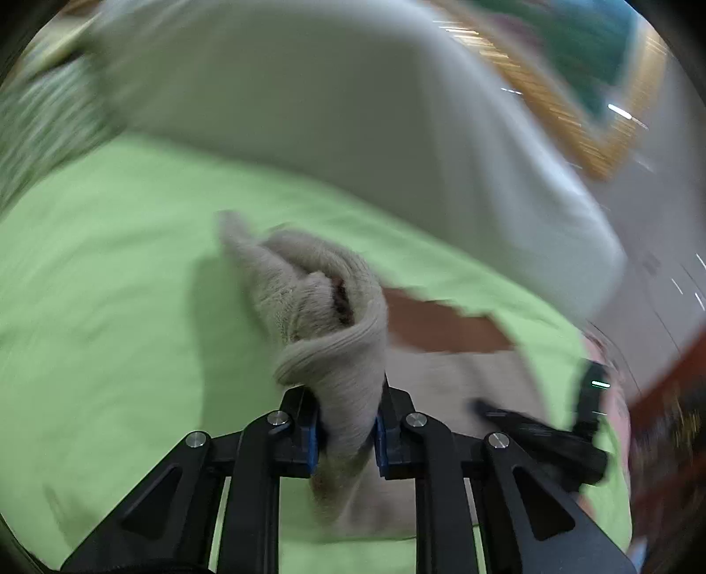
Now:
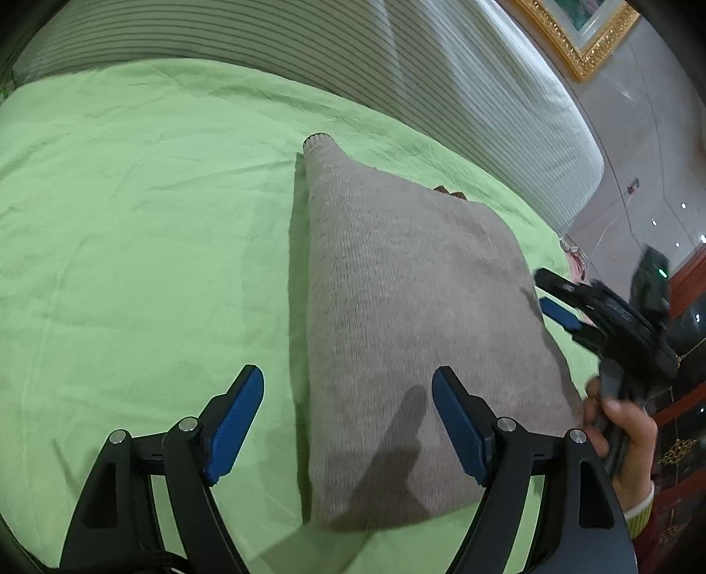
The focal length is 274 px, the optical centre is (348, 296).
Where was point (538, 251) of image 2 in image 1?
[556, 351]
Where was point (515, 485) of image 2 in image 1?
on the gripper
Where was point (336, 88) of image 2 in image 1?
[416, 229]
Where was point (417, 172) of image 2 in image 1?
[471, 298]
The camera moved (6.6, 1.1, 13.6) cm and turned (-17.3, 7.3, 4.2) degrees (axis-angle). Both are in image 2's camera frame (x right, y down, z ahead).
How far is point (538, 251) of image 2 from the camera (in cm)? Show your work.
Same point in image 1: (556, 351)
Lens distortion: too large to triangulate
Estimated depth ≈ 42.8 cm
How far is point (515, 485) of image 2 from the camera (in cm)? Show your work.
Same point in image 1: it moves with the camera, so can't triangulate
Estimated depth ≈ 4.6 cm
